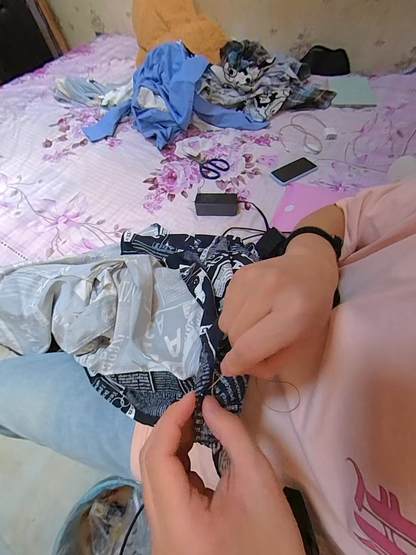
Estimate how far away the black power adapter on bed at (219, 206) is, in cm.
70.3
